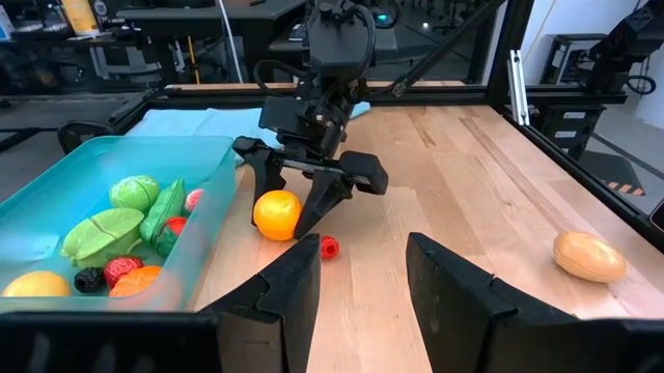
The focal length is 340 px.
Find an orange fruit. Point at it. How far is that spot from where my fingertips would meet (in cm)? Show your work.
Where the fingertips would meet: at (366, 248), depth ≈ 11.0 cm
Orange fruit: at (277, 216), depth ≈ 34.2 cm
Forward = object depth - fingertip depth = 34.2 - 11.0 = 23.2 cm
Right of the fingertips ≈ -6.9 cm
Down from the fingertips ≈ 0.7 cm
Straight-line distance = √(forward² + right² + down²) = √(23.2² + (-6.9)² + 0.7²) = 24.2 cm
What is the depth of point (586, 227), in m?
0.385
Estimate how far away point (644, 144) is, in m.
2.505
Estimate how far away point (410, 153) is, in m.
0.529
